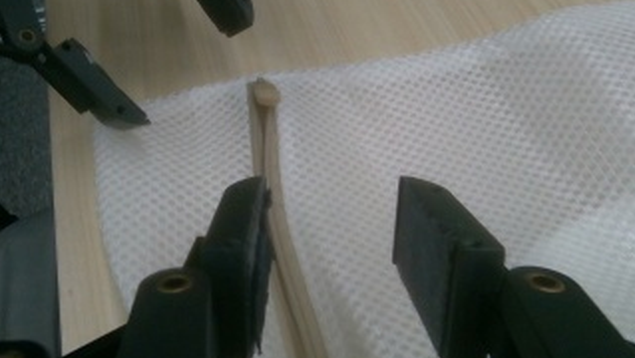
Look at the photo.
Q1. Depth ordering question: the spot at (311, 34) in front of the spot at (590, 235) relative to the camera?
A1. No

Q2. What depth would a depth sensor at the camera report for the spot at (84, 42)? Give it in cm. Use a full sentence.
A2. The spot at (84, 42) appears at a camera distance of 22.1 cm.

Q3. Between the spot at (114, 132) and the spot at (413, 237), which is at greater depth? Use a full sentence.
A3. Of the two, the spot at (114, 132) and the spot at (413, 237), the farther is the spot at (114, 132).

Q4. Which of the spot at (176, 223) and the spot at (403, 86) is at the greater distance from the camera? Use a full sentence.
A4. Given the spot at (176, 223) and the spot at (403, 86), the farther one from the lens is the spot at (403, 86).

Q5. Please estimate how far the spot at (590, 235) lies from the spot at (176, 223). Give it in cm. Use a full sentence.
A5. The estimated distance from the spot at (176, 223) to the spot at (590, 235) is 16.3 cm.

